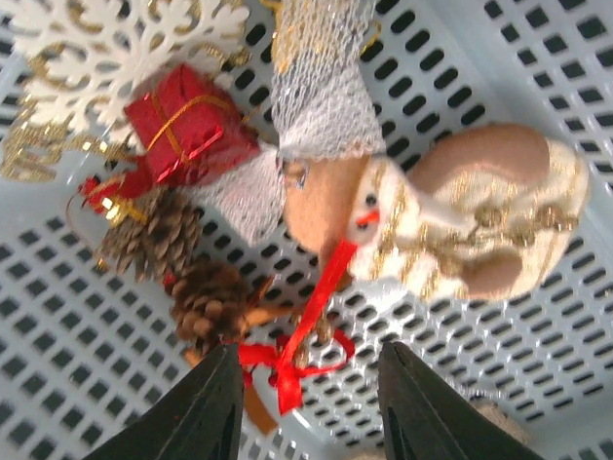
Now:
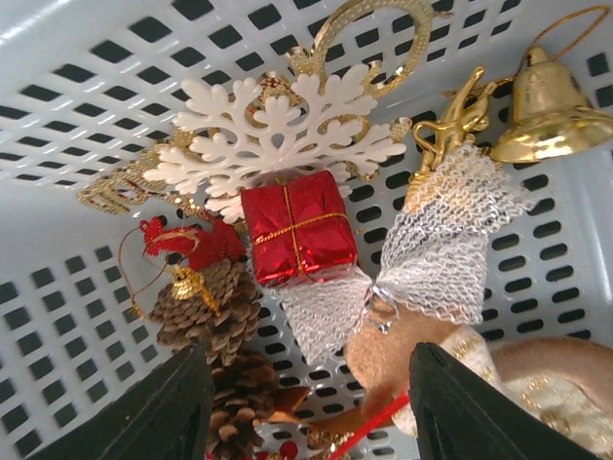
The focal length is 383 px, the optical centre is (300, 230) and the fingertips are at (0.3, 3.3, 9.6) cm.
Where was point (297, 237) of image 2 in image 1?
[173, 133]
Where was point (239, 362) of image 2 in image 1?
[198, 271]
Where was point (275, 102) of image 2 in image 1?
out of view
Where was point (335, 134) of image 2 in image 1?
[170, 15]
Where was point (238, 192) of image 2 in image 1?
[125, 112]
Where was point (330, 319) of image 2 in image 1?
[255, 197]
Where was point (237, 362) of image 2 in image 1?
[196, 271]
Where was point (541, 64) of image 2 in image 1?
out of view
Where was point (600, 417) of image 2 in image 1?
[528, 193]
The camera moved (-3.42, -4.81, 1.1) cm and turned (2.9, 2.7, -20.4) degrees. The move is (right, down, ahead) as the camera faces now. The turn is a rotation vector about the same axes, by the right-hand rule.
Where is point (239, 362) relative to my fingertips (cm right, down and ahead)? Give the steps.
Match in image 1: (198, 271)
Lens distortion: small
Without the rotation = (198, 271) rotated by (-2.9, -2.7, 20.4) degrees = (167, 249)
Parallax in y = 249 − 362 = -113 px
Pixels from centre = 249 − 230 = 19 px
Depth = (focal length × move down − pixels from centre × move ahead) ÷ parallax = (383 × (-4.81) − 19 × 1.1) ÷ (-113) = (-1842.23 − 20.9) ÷ (-113) = -1863.13 ÷ (-113) = 16.5 cm
Right of the camera = (x − centre x) × depth ÷ focal length = (239 − 300) × 16.5 ÷ 383 = -2.6 cm
Down from the camera = (y − centre y) × depth ÷ focal length = (362 − 230) × 16.5 ÷ 383 = 5.7 cm
From the fingertips = (right, down, depth) − fingertips = (-2.6, 5.7, 16.5) − (0.3, 3.3, 9.6) = (-2.9, 2.4, 6.9) cm
Between the fingers? no
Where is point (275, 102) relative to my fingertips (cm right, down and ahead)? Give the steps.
Match in image 1: out of view, so can't triangulate
Depth ≈ 10.3 cm
Right of the camera = (x − centre x) × depth ÷ focal length = (275 − 300) × 10.3 ÷ 383 = -0.7 cm
Down from the camera = (y − centre y) × depth ÷ focal length = (102 − 230) × 10.3 ÷ 383 = -3.4 cm
From the fingertips = (right, down, depth) − fingertips = (-0.7, -3.4, 10.3) − (0.3, 3.3, 9.6) = (-1.0, -6.7, 0.7) cm
Between the fingers? no
